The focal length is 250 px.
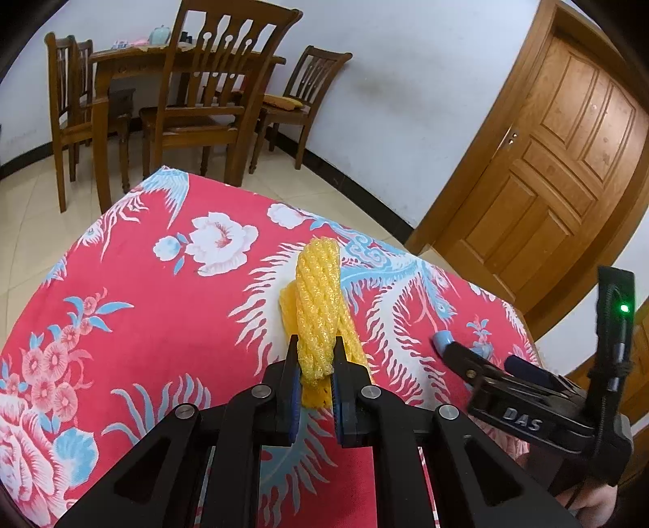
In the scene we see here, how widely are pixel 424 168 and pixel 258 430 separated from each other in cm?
142.5

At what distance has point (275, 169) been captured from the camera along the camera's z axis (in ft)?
5.12

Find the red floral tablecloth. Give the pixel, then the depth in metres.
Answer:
(162, 317), 0.130 metres

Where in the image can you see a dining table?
(162, 61)

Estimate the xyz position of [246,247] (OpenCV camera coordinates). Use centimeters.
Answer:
(-5.9, -2.5, 19.5)

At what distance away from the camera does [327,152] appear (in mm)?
1571

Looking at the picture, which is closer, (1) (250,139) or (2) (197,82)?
(2) (197,82)

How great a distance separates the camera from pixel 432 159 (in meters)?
1.14

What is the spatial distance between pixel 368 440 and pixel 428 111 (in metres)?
1.46

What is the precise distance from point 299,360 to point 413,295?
6.58 inches

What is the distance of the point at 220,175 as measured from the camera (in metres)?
1.30

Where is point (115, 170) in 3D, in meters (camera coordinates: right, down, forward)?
(-1.264, -0.667, 1.063)

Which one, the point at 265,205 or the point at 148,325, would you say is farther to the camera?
the point at 265,205

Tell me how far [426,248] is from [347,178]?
672 mm

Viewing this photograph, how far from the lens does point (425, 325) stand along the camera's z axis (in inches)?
8.26

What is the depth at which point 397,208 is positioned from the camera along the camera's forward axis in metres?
1.40

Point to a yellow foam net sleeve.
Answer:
(318, 301)

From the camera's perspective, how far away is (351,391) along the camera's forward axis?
0.251 ft

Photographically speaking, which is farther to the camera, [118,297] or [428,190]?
[428,190]

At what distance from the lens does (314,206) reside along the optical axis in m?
1.39
